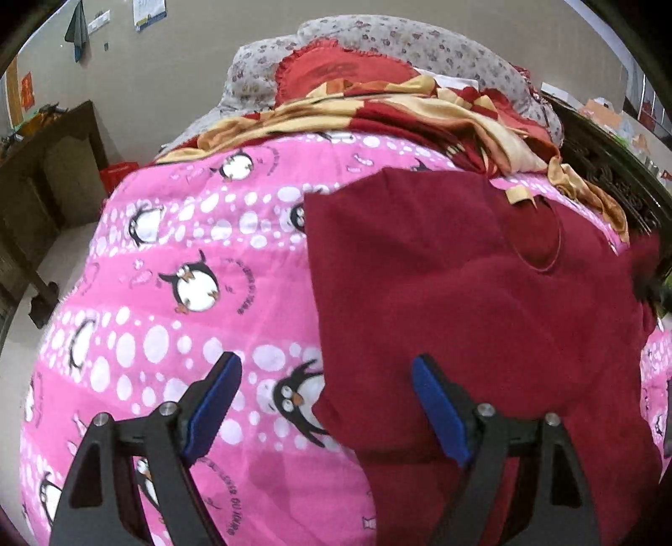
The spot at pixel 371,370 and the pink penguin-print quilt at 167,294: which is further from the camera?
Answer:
The farther one is the pink penguin-print quilt at 167,294.
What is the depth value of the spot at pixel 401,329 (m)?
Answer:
0.14 meters, roughly.
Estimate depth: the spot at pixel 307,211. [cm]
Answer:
Maybe 19 centimeters.
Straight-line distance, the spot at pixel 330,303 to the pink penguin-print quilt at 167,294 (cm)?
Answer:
The distance is about 11 centimeters.
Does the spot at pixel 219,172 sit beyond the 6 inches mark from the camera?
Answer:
yes
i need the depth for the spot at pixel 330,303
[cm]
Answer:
Around 15 centimeters.
